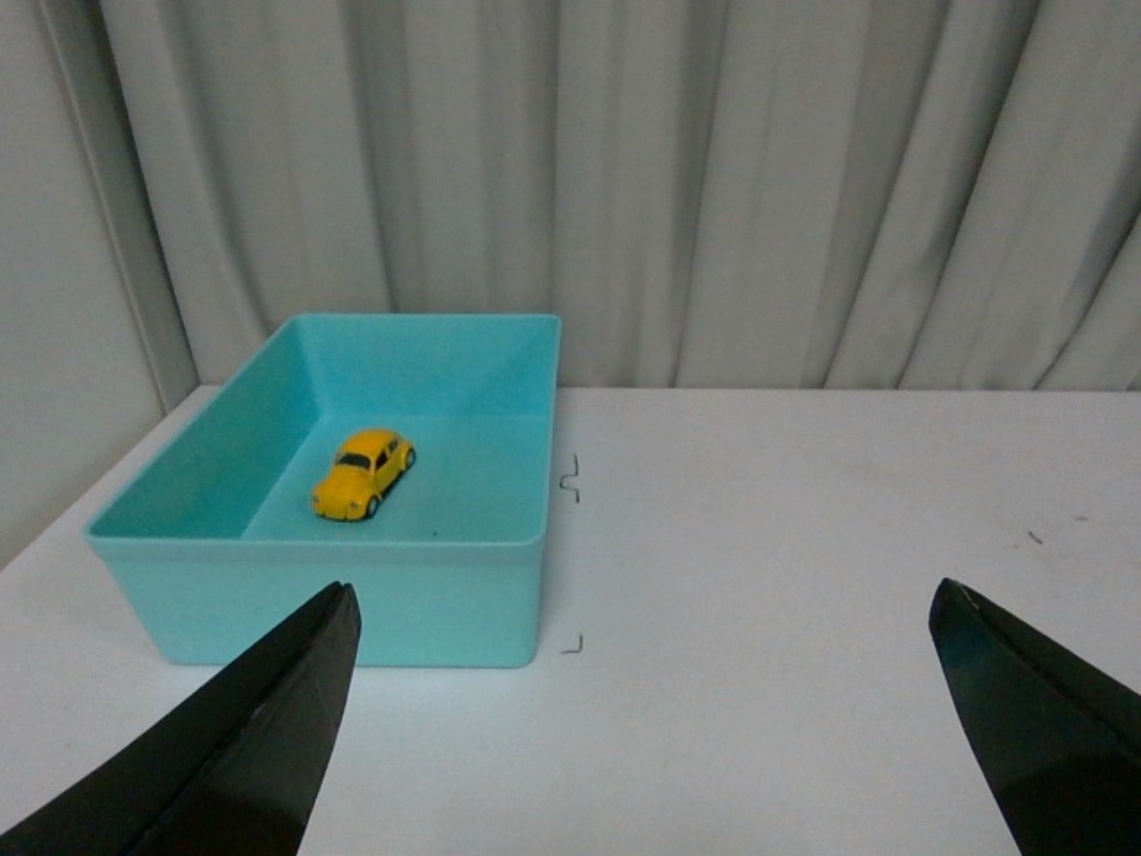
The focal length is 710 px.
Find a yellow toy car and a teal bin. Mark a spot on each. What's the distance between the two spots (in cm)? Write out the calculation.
Yellow toy car: at (369, 462), depth: about 51.5 cm
Teal bin: at (207, 500), depth: about 47.2 cm
Difference across the image: about 10.0 cm
Depth difference = 51.5 - 47.2 = 4.3 cm
Total distance = sqrt(difference across the image^2 + depth difference^2) = sqrt(10.0^2 + 4.3^2) = 10.9 cm
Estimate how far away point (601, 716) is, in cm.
38.6
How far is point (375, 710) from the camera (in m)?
0.388
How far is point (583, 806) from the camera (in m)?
0.343
